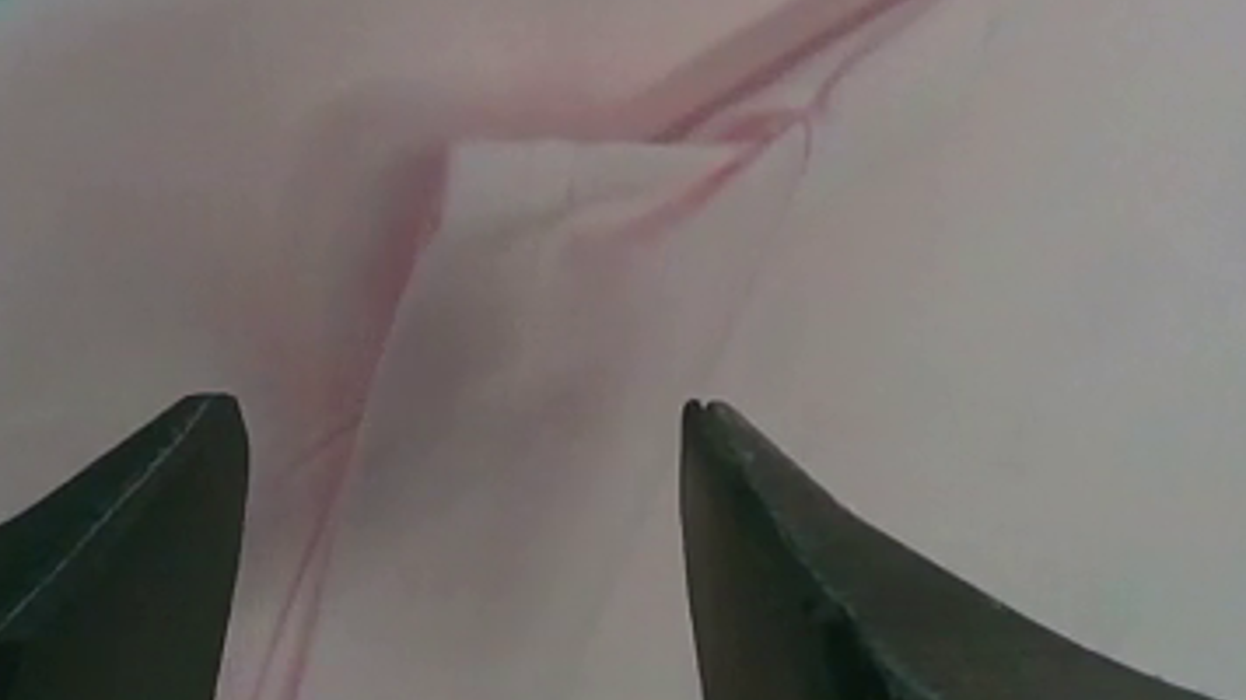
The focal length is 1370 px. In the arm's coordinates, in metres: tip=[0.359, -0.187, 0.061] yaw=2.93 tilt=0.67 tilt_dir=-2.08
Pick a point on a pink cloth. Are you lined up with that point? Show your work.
Pink cloth: at (1072, 155)
Where the gripper would land if lowered vertically: (392, 300)
Gap right in the image: about 0.113 m
Gap up in the image: about 0.017 m
Image right, in the arm's axes = (cos(yaw), sin(yaw)) = (cos(2.93), sin(2.93)) = (-0.978, 0.210)
Image up, in the arm's axes = (-sin(yaw), cos(yaw)) = (-0.210, -0.978)
Move = gap right * image right + gap up * image up = 0.113 * (-0.978, 0.210) + 0.017 * (-0.210, -0.978) = (-0.114, 0.007) m
New position = tip + move = (0.359, -0.187) + (-0.114, 0.007) = (0.245, -0.180) m
Length of the move = sqrt((-0.114)^2 + 0.007^2) = 0.114 m
Lined up (within 0.02 m)? 0.114 >= 0.02, so no
